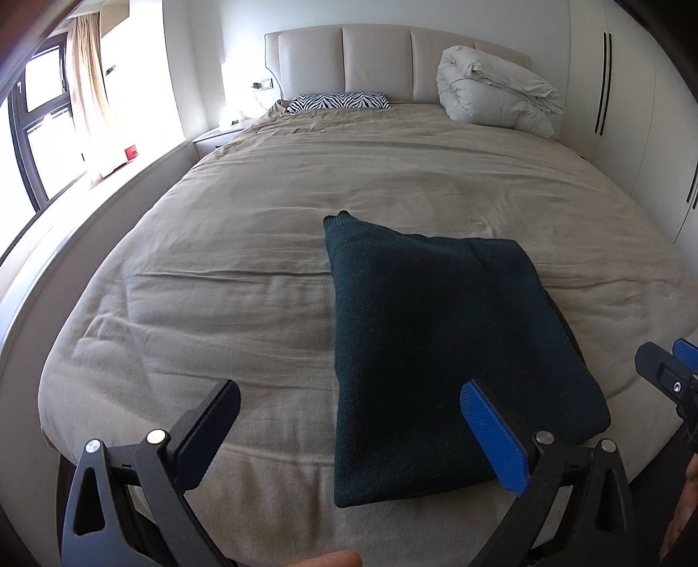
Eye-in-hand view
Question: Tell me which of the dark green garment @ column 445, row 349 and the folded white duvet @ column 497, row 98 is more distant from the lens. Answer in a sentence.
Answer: Depth comparison of the dark green garment @ column 445, row 349 and the folded white duvet @ column 497, row 98: the farther is the folded white duvet.

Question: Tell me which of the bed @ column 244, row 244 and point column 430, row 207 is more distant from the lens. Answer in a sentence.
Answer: Depth comparison of the bed @ column 244, row 244 and point column 430, row 207: the farther is point column 430, row 207.

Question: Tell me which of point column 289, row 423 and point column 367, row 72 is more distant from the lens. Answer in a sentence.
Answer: Depth comparison of point column 289, row 423 and point column 367, row 72: the farther is point column 367, row 72.

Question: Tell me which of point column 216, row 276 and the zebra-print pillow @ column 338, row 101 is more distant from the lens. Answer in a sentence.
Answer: Depth comparison of point column 216, row 276 and the zebra-print pillow @ column 338, row 101: the farther is the zebra-print pillow @ column 338, row 101.

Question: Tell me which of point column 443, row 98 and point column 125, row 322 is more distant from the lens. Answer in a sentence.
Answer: Depth comparison of point column 443, row 98 and point column 125, row 322: the farther is point column 443, row 98.

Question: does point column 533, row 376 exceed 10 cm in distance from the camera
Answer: Yes

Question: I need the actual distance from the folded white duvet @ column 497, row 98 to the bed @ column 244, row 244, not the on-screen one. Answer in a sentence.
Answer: The segment joining the folded white duvet @ column 497, row 98 and the bed @ column 244, row 244 has a length of 126.7 cm.

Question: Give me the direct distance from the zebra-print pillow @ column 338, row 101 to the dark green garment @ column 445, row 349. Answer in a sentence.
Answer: The direct distance between the zebra-print pillow @ column 338, row 101 and the dark green garment @ column 445, row 349 works out to 151.3 cm.

